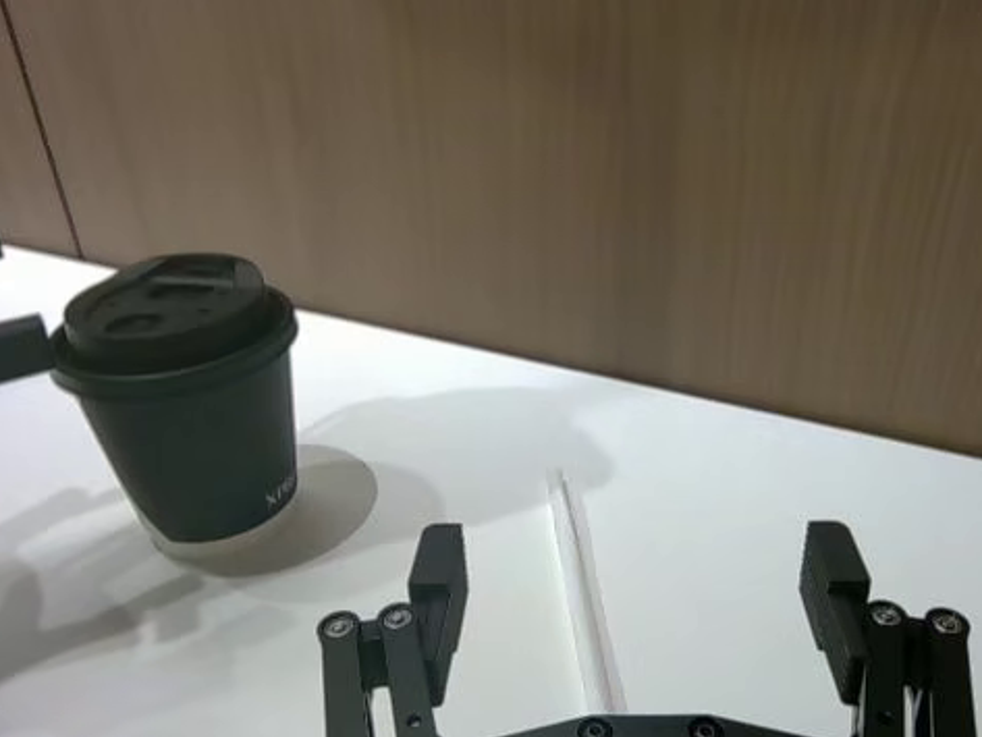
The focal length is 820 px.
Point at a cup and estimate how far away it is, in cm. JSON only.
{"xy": [171, 351], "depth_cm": 28.3}
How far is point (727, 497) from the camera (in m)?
0.377
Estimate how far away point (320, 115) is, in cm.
47.5
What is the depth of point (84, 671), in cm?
28.6
